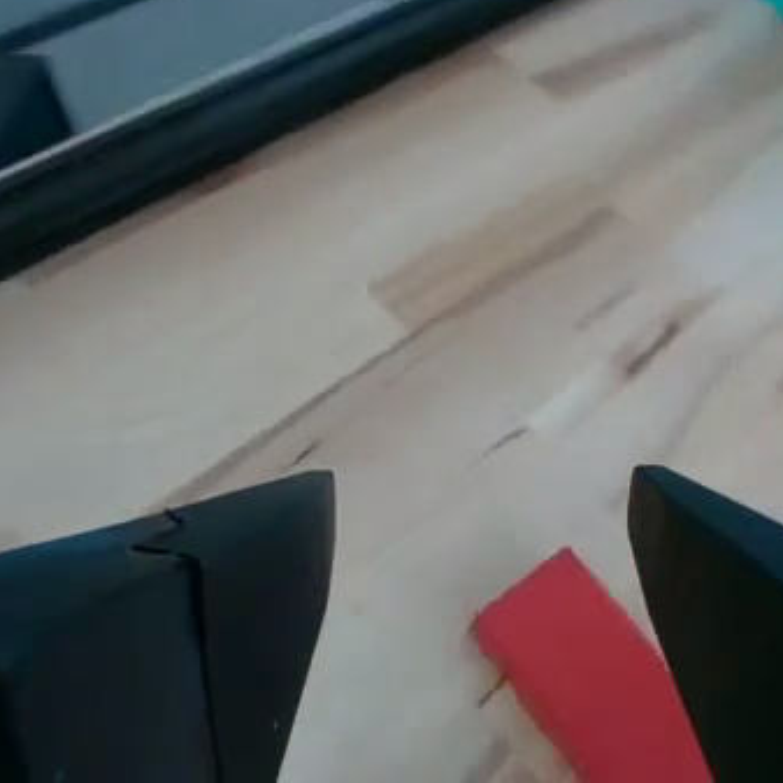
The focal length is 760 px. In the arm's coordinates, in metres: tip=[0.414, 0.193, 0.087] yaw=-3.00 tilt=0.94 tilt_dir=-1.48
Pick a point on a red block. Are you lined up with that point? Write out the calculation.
Red block: pixel (593, 658)
Going straight down, the gripper lands at: (426, 656)
Gap right in the image: about 0.037 m
Gap up in the image: about -0.003 m
Image right, in the arm's axes = (cos(yaw), sin(yaw)) = (cos(-3.00), sin(-3.00)) = (-0.990, -0.141)
Image up, in the arm's axes = (-sin(yaw), cos(yaw)) = (0.141, -0.990)
Move = gap right * image right + gap up * image up = 0.037 * (-0.990, -0.141) + (-0.003) * (0.141, -0.990) = (-0.037, -0.002) m
New position = tip + move = (0.414, 0.193) + (-0.037, -0.002) = (0.377, 0.191) m
Distance to move = sqrt((-0.037)^2 + (-0.002)^2) = 0.037 m
Lined up (within 0.02 m)? 0.037 >= 0.02, so no
